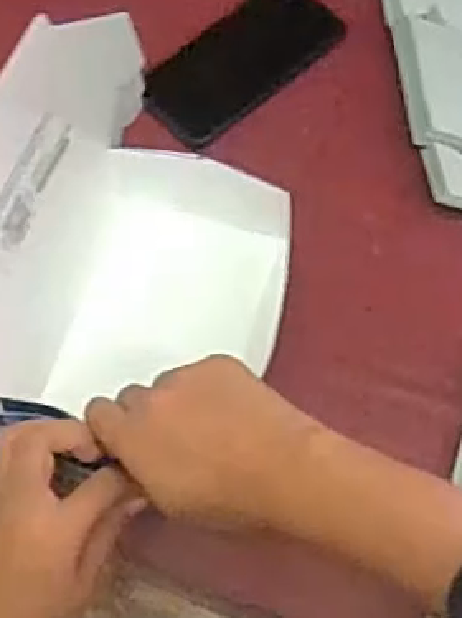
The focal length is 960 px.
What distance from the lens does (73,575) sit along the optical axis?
19.29 inches

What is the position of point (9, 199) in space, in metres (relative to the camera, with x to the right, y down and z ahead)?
(-0.115, -0.057, 0.493)

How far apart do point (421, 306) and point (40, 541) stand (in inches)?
12.11

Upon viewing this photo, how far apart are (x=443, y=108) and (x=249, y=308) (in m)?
0.238

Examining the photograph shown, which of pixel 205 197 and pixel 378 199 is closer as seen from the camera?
pixel 205 197

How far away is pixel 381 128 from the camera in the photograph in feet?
2.294

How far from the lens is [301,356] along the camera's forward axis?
647mm

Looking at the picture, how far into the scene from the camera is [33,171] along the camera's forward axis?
51.0cm

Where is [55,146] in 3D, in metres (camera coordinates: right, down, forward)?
(-0.097, -0.090, 0.523)

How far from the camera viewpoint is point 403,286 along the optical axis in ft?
2.175

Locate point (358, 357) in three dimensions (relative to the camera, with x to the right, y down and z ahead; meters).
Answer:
(0.085, 0.032, 0.648)

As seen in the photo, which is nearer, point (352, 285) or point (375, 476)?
point (375, 476)

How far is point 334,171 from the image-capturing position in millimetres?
687

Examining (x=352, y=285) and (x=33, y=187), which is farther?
(x=352, y=285)

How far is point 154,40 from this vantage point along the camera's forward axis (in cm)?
79.2

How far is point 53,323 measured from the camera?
578 mm

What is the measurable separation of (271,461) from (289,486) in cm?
1.4

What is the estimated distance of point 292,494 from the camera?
45.2cm

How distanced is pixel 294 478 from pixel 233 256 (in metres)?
0.159

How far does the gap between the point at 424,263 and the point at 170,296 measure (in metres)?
0.193

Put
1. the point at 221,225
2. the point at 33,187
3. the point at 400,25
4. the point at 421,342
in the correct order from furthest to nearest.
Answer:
the point at 400,25
the point at 421,342
the point at 221,225
the point at 33,187

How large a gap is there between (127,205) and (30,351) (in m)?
0.104

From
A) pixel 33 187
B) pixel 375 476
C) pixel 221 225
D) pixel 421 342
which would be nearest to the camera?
pixel 375 476
